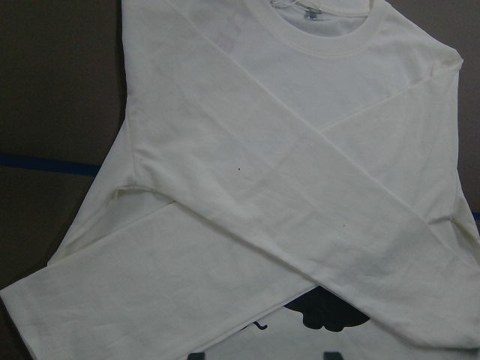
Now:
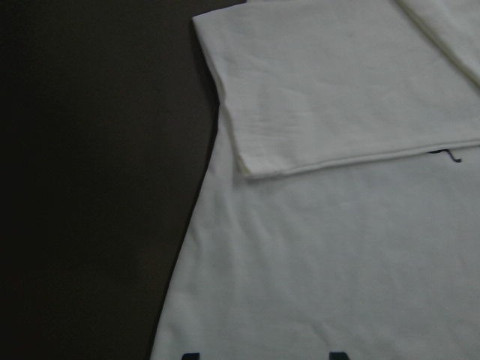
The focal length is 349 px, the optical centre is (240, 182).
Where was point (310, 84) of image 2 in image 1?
[119, 314]
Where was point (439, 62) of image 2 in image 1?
[233, 250]
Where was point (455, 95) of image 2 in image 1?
[252, 272]
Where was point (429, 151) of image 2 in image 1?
[238, 330]
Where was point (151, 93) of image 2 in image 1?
out of view
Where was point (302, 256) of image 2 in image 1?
out of view
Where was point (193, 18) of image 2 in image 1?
out of view
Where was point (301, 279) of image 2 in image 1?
out of view
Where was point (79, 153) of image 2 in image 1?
out of view
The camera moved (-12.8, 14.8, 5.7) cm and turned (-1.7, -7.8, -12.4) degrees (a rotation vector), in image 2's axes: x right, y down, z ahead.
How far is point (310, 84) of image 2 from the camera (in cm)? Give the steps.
Same point in image 1: (119, 314)
Lens distortion: small
Without the rotation = (119, 314) rotated by (1.7, 7.8, 12.4) degrees = (148, 275)
Disparity in y = 275 − 84 = 191 px
Pixels from centre = 275 − 182 = 93 px
Depth = (focal length × move down − pixels from centre × move ahead) / disparity = (349 × 14.8 − 93 × 5.7) / 191 = (5165.2 − 530.1) / 191 = 4635.1 / 191 = 24.3 cm
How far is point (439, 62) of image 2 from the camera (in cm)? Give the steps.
Same point in image 1: (233, 250)
Lens distortion: small
Without the rotation = (233, 250) rotated by (1.7, 7.8, 12.4) degrees = (267, 242)
Disparity in y = 242 − 62 = 180 px
Pixels from centre = 242 − 182 = 60 px
Depth = (focal length × move down − pixels from centre × move ahead) / disparity = (349 × 14.8 − 60 × 5.7) / 180 = (5165.2 − 342) / 180 = 4823.2 / 180 = 26.8 cm
